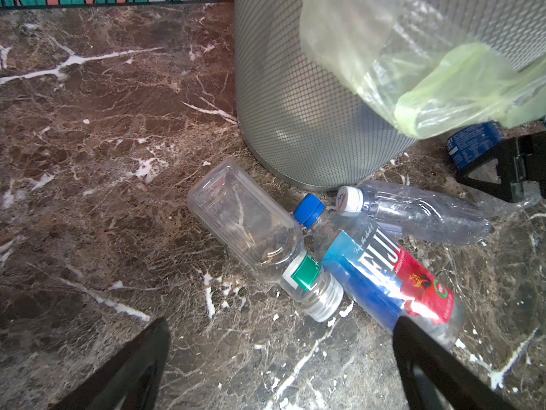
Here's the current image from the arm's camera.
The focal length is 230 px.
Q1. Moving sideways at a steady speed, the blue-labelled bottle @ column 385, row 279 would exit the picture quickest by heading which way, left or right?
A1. right

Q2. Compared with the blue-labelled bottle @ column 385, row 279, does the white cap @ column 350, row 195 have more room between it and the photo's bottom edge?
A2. yes

